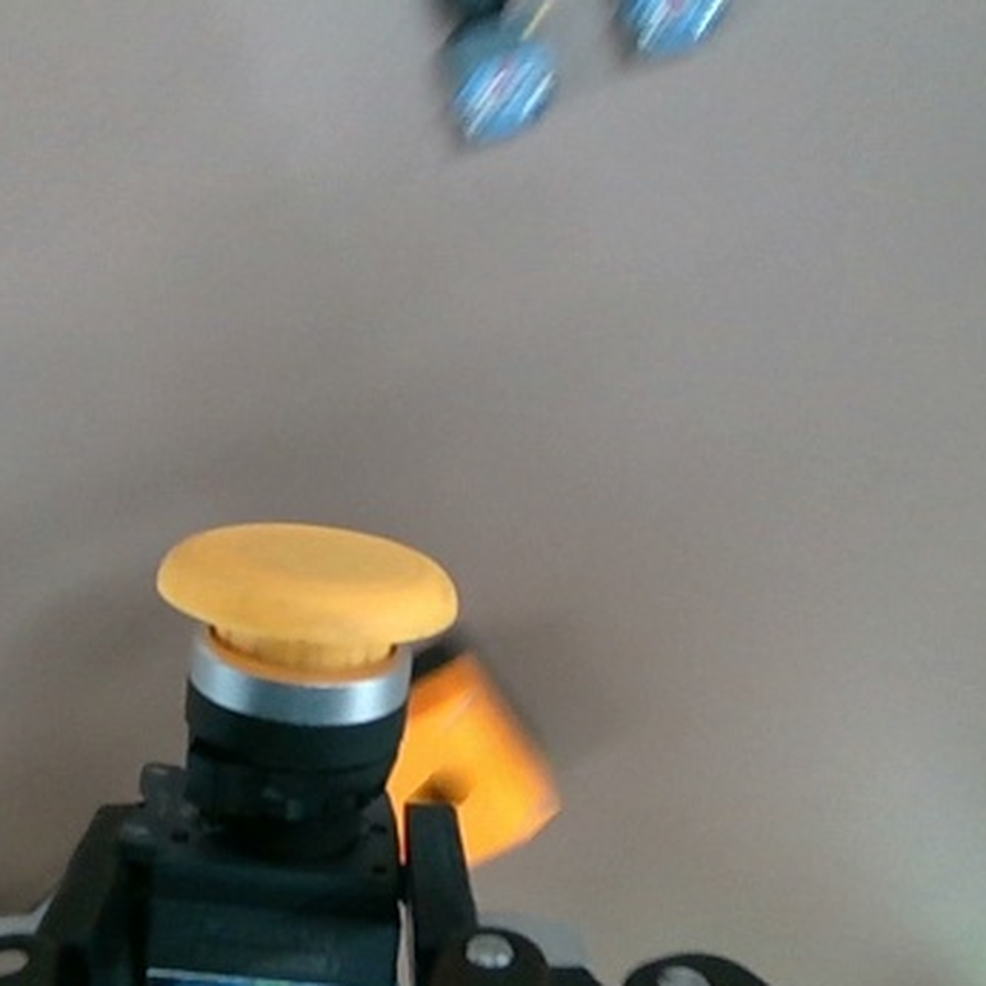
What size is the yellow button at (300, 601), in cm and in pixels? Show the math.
True span ≈ 4.0 cm
Edge pixels: (167, 601), (458, 601)
Span in the image = 458 − 167 = 291 px
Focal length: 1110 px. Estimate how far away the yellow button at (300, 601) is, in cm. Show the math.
Distance = focal length × true span / span in the image = 1110 × 4.0 / 291 = 15.3 cm
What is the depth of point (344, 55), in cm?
45.2
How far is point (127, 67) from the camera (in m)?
0.46
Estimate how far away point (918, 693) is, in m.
0.54
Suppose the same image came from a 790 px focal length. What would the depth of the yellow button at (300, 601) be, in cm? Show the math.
Distance = focal length × true span / span in the image = 790 × 4.0 / 291 = 10.9 cm
